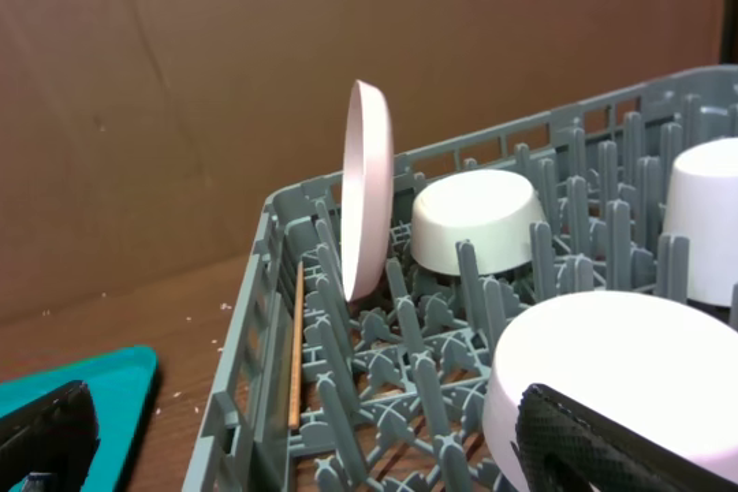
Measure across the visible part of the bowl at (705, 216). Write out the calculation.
Real size: about 9.8 cm
Opposite edges: (704, 144), (704, 302)
Size in the image = 302 - 144 = 158 px
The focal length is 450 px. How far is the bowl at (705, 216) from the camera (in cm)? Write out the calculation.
Distance from the camera = focal length * real size / size in the image = 450 * 9.8 / 158 = 27.9 cm
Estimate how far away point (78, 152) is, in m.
0.58
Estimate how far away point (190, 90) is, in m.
0.55
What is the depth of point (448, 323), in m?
0.36
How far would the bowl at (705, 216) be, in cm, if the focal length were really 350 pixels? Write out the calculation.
Distance from the camera = focal length * real size / size in the image = 350 * 9.8 / 158 = 21.7 cm
